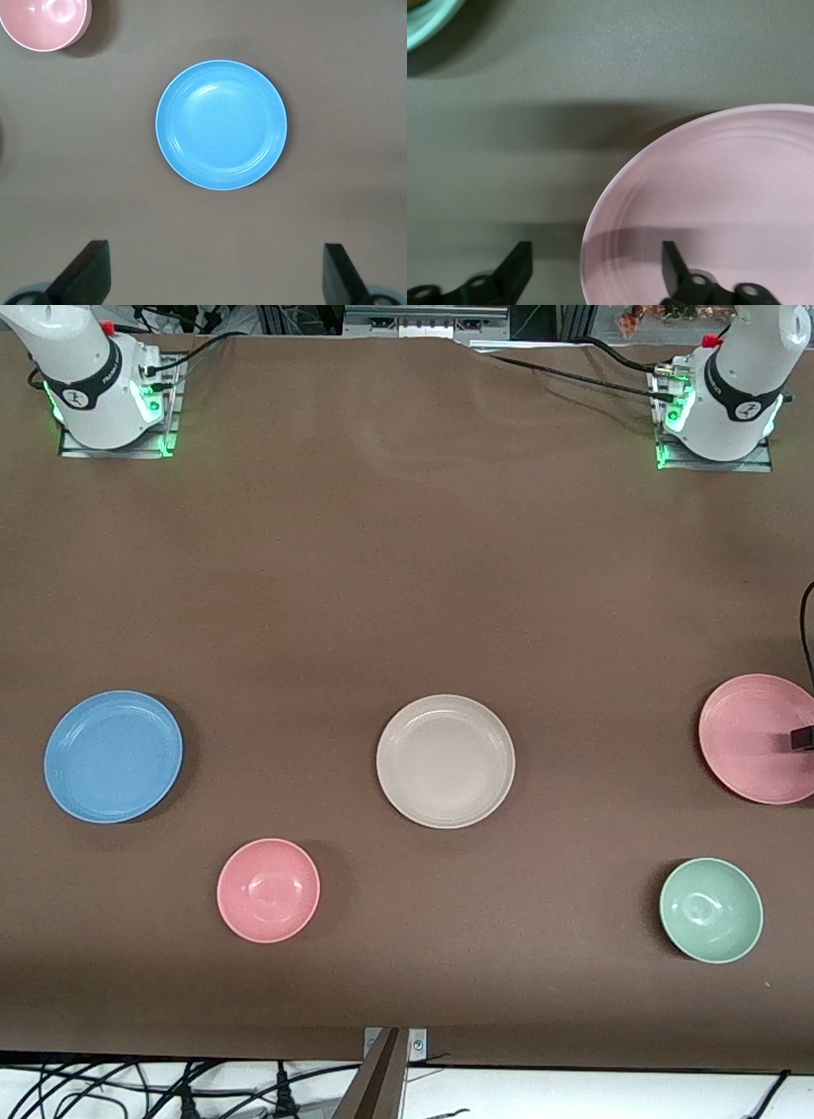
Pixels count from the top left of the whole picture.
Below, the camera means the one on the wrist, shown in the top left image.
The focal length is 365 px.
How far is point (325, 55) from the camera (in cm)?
54.8
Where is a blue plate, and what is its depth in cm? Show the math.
Pixel: (221, 125)
Edges: (155, 125), (288, 125)
Apparent span = 288 − 155 = 133 px
Physical span ≈ 20.2 cm
Depth = focal length × physical span ÷ apparent span = 365 × 20.2 ÷ 133 = 55.4 cm
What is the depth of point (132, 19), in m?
0.563
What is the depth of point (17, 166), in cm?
60.3
